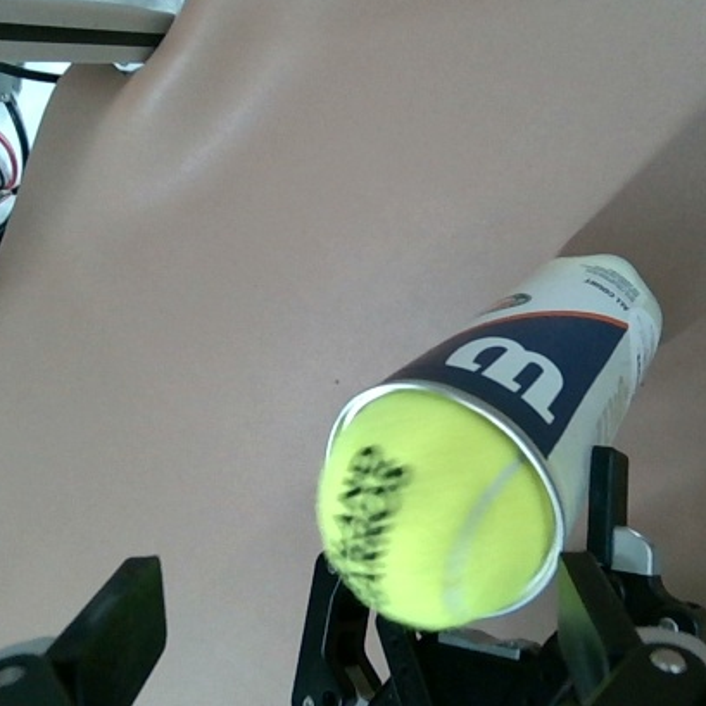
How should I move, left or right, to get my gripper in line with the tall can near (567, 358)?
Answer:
right
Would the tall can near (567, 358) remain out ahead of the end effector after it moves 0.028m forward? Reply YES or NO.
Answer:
YES
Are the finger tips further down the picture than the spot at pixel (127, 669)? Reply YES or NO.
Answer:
NO
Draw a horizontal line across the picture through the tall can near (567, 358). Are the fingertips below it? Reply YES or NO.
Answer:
YES
